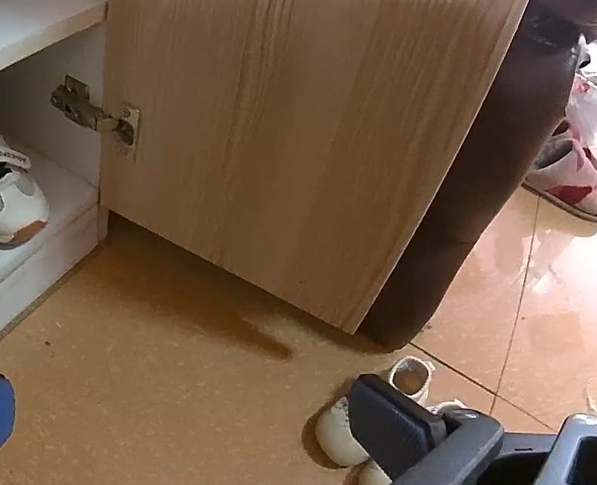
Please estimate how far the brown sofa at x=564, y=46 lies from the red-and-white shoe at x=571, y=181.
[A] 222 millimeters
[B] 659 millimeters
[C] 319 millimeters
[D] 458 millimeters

B

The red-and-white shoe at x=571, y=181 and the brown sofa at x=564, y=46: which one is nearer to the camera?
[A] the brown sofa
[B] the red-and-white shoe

A

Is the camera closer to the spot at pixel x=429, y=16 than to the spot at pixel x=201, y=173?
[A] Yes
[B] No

A

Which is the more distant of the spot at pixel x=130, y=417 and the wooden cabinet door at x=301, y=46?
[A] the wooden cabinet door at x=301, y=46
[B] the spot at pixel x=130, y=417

B

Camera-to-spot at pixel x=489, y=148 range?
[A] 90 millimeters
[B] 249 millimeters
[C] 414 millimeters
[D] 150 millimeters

C

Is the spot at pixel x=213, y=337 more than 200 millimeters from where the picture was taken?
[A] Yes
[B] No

A

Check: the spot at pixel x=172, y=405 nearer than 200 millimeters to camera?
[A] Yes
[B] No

B

